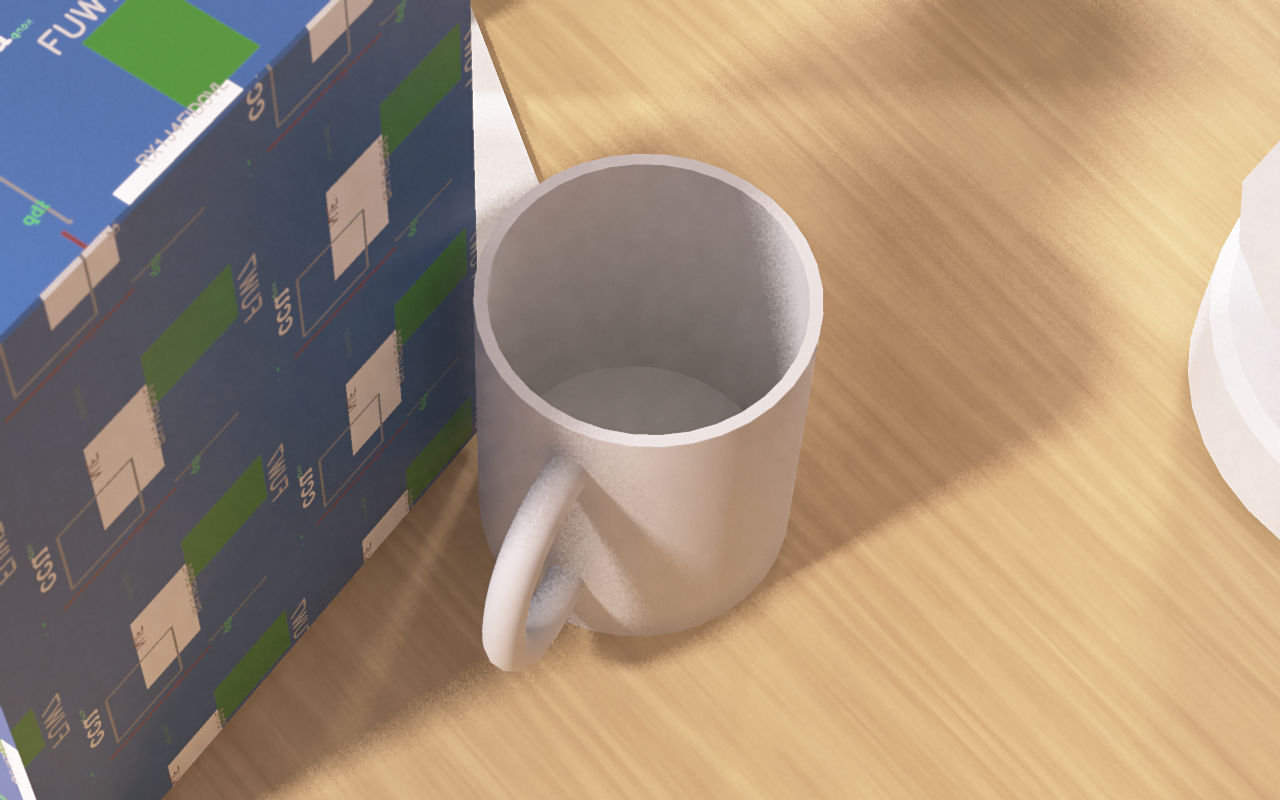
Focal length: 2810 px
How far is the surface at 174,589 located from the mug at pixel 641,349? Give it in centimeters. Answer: approx 16.4 centimeters
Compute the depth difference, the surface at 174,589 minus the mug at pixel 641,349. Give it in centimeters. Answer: Depth difference is -11.9 centimeters.
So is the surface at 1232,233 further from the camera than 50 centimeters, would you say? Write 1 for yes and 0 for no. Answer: 1
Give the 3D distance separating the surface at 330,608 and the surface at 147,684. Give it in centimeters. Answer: They're about 8.3 centimeters apart.
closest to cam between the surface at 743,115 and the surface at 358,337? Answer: The surface at 358,337 is in front.
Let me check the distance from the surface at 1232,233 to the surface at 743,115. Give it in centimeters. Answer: Looks like 13.9 centimeters.
